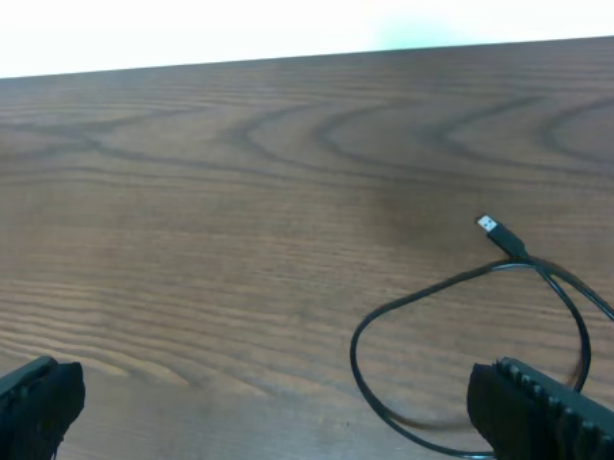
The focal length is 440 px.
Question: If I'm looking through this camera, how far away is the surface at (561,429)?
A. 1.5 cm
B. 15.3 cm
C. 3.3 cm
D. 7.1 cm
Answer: D.

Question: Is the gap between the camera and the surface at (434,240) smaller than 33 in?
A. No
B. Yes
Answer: B.

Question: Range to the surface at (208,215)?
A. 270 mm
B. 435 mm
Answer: B.

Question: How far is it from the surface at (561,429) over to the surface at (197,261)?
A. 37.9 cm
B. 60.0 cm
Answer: A.

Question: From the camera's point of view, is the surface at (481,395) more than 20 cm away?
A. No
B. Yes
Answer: A.

